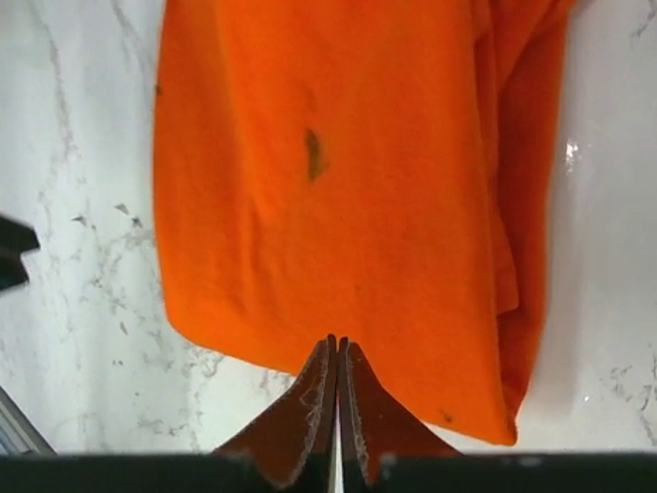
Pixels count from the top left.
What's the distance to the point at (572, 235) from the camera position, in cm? 17.9 cm.
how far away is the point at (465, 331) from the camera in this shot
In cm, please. 17.4 cm.
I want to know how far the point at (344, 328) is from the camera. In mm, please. 208 mm.
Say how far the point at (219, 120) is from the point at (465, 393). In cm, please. 15.1 cm.
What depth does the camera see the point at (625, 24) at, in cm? 15.9 cm.
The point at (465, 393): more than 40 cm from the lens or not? No.
